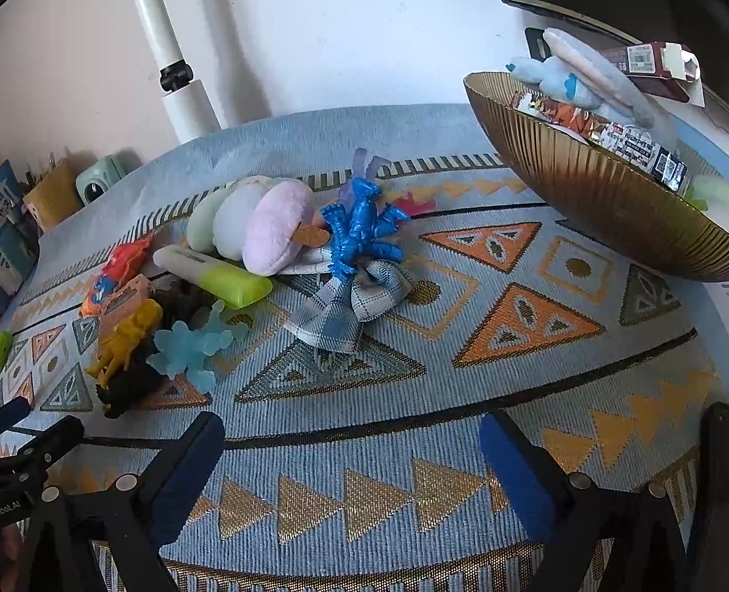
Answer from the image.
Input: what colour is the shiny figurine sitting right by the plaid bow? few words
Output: Bright metallic blue
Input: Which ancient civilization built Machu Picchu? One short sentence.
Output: The Inca built Machu Picchu.
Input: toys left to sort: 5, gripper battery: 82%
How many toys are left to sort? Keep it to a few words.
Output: 5 toys
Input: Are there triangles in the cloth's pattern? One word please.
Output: Yes
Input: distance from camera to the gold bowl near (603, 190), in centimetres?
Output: 10.3
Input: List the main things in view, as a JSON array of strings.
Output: ["patterned cloth", "bowl", "highlighter", "plaid bow", "small toy figures", "pastel plush", "wrapped snack bars", "gripper jaws"]
